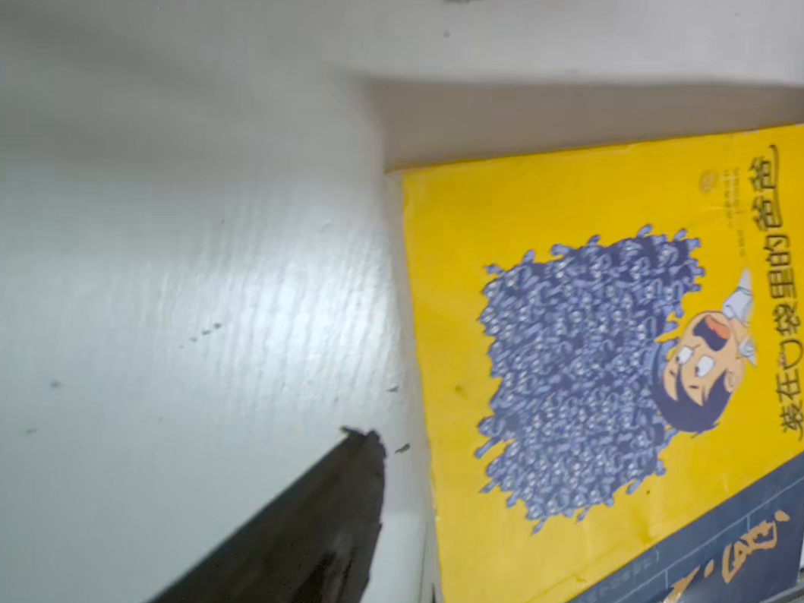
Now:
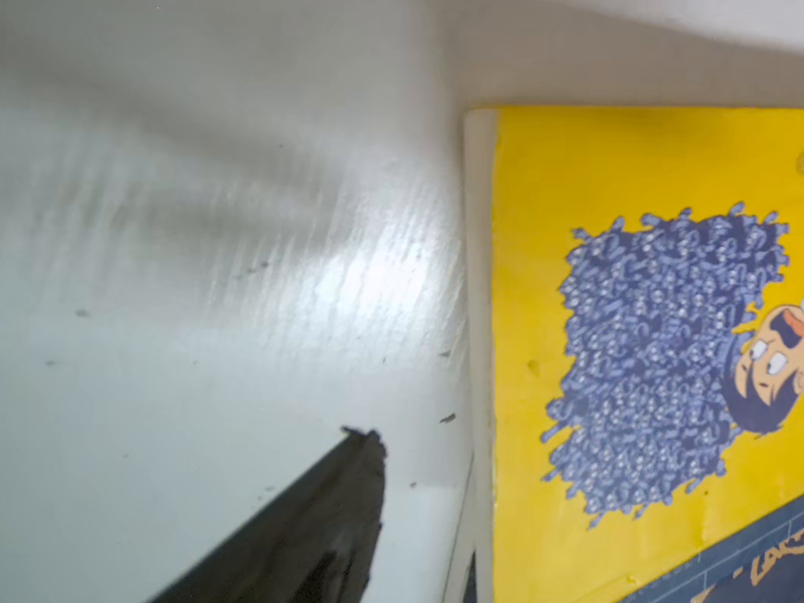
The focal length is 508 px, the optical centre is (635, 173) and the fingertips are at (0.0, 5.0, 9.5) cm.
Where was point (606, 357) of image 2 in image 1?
[532, 375]
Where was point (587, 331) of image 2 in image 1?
[510, 354]
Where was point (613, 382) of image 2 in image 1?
[541, 397]
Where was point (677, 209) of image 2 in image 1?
[585, 237]
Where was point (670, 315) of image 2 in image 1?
[591, 332]
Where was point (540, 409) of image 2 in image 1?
[472, 428]
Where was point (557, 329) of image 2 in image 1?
[481, 355]
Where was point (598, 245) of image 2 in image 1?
[512, 277]
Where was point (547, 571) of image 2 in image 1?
[495, 575]
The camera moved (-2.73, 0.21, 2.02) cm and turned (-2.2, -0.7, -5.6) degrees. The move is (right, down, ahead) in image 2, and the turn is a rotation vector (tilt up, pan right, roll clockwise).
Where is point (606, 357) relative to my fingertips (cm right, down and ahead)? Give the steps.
Match in image 1: (532, 375)
Lens distortion: small
Corrected for the turn = (532, 375) rotated by (2.2, 0.7, 5.6) degrees = (522, 342)
Disparity in x = 522 - 606 = -84 px
Pixels from centre = 522 - 635 = -113 px
Depth = (focal length × move right - pixels from centre × move ahead) / disparity = (508 × (-2.73) - (-113) × 2.02) / (-84) = (-1386.84 - (-228.26)) / (-84) = -1158.58 / (-84) = 13.8 cm
Right of the camera ≈ -0.8 cm
Down from the camera ≈ 4.7 cm
Offset = (right, down, depth) - fingertips = (-0.8, 4.7, 13.8) - (0.0, 5.0, 9.5) = (-0.8, -0.3, 4.3) cm
Between the fingers? no
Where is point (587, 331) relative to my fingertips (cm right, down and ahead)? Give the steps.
Match in image 1: (510, 354)
Lens distortion: small
Corrected for the turn = (510, 354) rotated by (2.2, 0.7, 5.6) degrees = (502, 319)
Disparity in x = 502 - 587 = -85 px
Pixels from centre = 502 - 635 = -133 px
Depth = (focal length × move right - pixels from centre × move ahead) / disparity = (508 × (-2.73) - (-133) × 2.02) / (-85) = (-1386.84 - (-268.66)) / (-85) = -1118.18 / (-85) = 13.2 cm
Right of the camera ≈ -1.3 cm
Down from the camera ≈ 3.8 cm
Offset = (right, down, depth) - fingertips = (-1.3, 3.8, 13.2) - (0.0, 5.0, 9.5) = (-1.3, -1.2, 3.7) cm
Between the fingers? no
